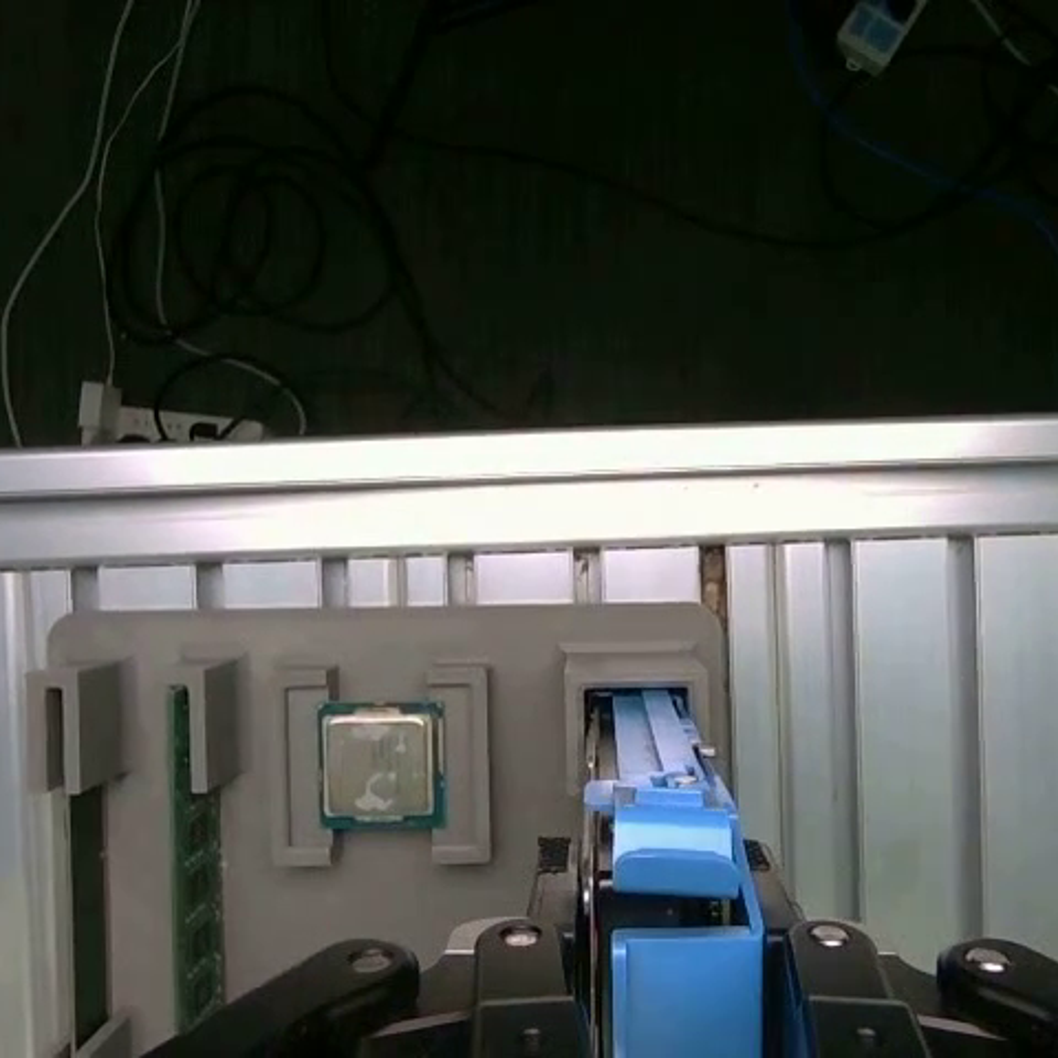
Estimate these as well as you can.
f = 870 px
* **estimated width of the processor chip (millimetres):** 36
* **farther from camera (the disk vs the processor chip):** processor chip
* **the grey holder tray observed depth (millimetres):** 268
